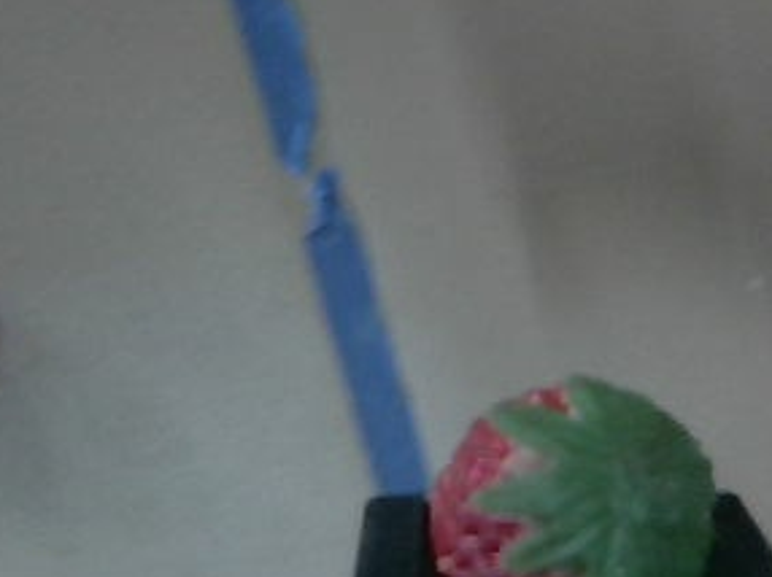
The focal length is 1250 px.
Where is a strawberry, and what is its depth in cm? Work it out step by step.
Position in the image: (573, 502)
Edge pixels: (433, 537), (711, 537)
Apparent size = 711 − 433 = 278 px
Physical size ≈ 3.0 cm
Distance from the camera = focal length × physical size / apparent size = 1250 × 3.0 / 278 = 13.5 cm
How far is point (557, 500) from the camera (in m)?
0.129
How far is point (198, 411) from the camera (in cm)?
21.2
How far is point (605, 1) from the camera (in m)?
0.198
